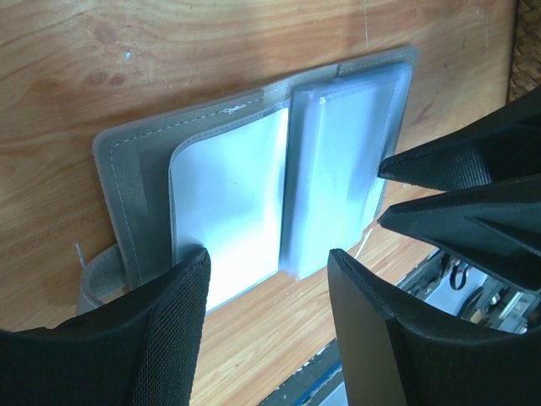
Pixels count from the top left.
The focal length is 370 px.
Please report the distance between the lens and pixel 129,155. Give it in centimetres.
The camera is 10.8 centimetres from pixel 129,155.
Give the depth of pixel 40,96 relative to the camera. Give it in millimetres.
I'd say 88 millimetres.
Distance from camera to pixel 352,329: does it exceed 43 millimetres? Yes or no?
yes
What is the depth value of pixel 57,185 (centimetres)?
Looks like 10.1 centimetres.
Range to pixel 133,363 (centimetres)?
6.7 centimetres.
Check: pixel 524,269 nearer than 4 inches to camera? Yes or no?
no
